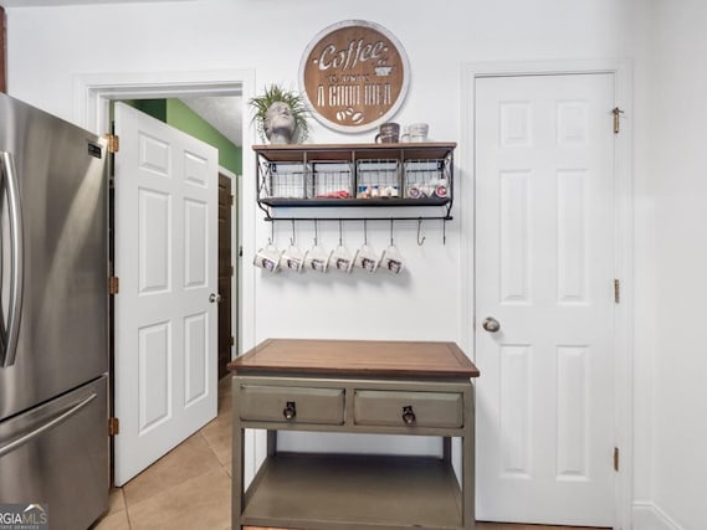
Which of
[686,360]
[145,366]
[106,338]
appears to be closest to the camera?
[686,360]

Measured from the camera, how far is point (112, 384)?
1.95 meters

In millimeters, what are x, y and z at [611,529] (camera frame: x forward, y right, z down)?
(1596, 1187, 1214)

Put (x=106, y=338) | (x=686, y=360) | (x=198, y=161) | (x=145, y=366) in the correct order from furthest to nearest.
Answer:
(x=198, y=161) → (x=145, y=366) → (x=106, y=338) → (x=686, y=360)

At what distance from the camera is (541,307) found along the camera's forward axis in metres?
1.64

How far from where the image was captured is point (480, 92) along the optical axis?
1.66 meters

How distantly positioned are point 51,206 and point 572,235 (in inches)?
86.3

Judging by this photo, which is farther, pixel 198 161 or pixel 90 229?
pixel 198 161

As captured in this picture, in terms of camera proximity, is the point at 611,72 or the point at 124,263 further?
the point at 124,263

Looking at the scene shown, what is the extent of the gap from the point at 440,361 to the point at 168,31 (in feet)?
6.66

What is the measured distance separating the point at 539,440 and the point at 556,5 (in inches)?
79.6

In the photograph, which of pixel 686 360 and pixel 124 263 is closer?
pixel 686 360

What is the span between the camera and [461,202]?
166cm

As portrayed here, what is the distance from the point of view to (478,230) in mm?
1669

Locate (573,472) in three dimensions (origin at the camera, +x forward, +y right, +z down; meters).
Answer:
(1.62, 1.02, 0.96)

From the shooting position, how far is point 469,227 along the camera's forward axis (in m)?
1.66

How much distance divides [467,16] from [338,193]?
1041 mm

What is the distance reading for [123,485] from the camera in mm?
1967

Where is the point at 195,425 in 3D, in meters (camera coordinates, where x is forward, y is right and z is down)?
(2.51, -1.08, 1.10)

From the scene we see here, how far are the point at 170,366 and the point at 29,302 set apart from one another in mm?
1051

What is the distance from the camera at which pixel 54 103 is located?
1874 mm

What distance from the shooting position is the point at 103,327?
5.56ft

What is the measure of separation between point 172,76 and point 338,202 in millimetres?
1087
